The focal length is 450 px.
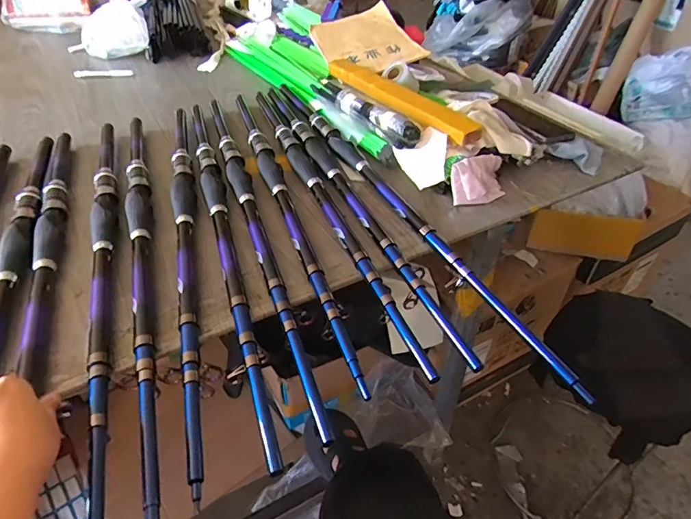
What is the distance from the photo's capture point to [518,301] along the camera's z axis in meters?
1.056

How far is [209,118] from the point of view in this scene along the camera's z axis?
0.799 meters

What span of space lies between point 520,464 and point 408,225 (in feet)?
2.920

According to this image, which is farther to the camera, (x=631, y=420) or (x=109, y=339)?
(x=631, y=420)

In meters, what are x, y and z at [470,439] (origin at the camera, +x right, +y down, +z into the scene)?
(0.329, 0.474, 1.195)

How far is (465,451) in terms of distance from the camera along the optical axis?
3.827ft

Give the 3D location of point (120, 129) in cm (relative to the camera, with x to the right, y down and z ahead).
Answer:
(-39.1, -22.5, 78.7)

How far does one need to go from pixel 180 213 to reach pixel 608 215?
0.960m

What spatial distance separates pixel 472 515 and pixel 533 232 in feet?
2.334

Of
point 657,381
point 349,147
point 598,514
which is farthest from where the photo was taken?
point 598,514

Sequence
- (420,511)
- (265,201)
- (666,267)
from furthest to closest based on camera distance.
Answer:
(666,267) → (265,201) → (420,511)

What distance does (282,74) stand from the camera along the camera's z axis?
3.026ft

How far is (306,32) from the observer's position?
107.1 cm

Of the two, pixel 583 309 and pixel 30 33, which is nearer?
pixel 583 309

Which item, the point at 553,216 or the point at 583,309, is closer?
the point at 583,309

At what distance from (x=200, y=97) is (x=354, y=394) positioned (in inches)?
28.06

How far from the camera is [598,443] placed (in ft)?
3.821

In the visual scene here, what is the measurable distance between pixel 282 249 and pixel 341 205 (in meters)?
0.110

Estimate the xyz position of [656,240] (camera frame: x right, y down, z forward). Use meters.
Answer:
(0.856, -0.052, 1.247)

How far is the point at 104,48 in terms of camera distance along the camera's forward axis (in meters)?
1.059

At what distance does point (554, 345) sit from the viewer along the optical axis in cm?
80.6

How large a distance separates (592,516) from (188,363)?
3.463 ft

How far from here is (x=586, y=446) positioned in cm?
117.2
